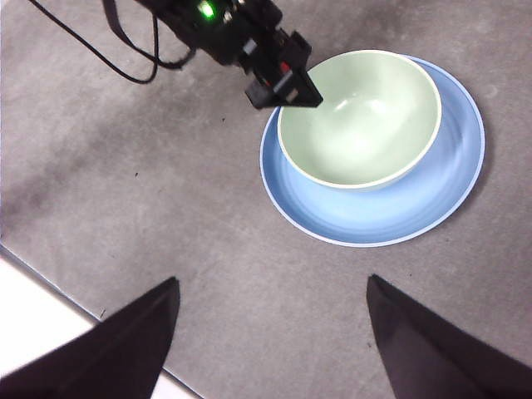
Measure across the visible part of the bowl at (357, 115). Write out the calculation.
Physical size ~ 13.2 cm
Edges: (317, 181), (406, 58)
Size in pixels = sqrt((406 - 317)**2 + (181 - 58)**2) = 152 px
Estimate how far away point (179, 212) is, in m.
0.41
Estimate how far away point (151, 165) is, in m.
0.44
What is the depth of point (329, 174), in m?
0.36
